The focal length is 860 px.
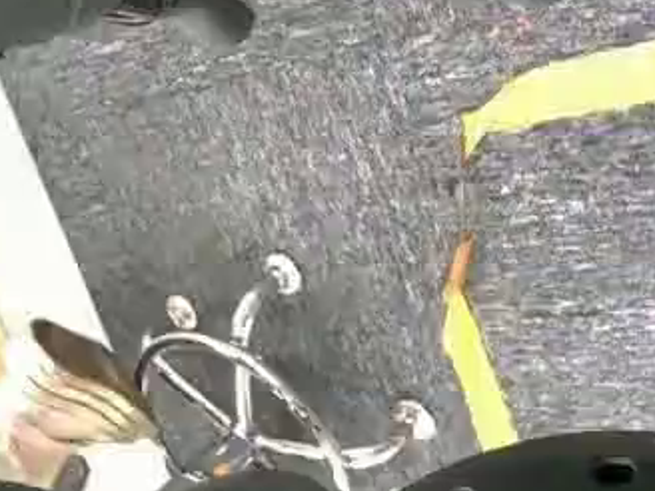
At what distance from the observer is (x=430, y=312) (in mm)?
809

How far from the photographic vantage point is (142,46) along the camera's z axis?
87.6cm

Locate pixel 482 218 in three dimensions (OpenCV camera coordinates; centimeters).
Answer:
(13.3, -2.4, 73.1)

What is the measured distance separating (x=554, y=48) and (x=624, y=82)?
5.7cm

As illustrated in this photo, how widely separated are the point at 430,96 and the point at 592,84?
139mm

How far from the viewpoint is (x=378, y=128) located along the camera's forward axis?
752 millimetres

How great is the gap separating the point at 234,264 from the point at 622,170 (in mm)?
450

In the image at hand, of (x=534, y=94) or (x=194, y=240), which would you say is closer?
(x=534, y=94)

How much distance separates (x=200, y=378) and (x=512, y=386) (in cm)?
38.7

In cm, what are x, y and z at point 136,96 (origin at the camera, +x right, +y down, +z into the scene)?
(-20.3, -16.0, 91.5)

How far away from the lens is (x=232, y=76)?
0.821 metres

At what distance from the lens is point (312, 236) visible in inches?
33.72

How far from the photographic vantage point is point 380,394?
2.943 ft

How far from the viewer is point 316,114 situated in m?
0.784

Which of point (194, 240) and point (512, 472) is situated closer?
point (512, 472)

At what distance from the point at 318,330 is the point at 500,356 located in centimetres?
20.8

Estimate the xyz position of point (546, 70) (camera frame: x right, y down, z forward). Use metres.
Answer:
(0.166, -0.133, 0.638)

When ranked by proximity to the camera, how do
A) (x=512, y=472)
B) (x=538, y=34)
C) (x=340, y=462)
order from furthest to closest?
(x=340, y=462) → (x=538, y=34) → (x=512, y=472)

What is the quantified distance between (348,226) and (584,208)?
238mm

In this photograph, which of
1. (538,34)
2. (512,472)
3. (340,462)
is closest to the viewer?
(512,472)

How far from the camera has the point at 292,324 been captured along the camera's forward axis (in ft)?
3.042

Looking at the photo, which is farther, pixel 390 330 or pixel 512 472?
pixel 390 330

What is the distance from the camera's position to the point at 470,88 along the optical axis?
0.683 m
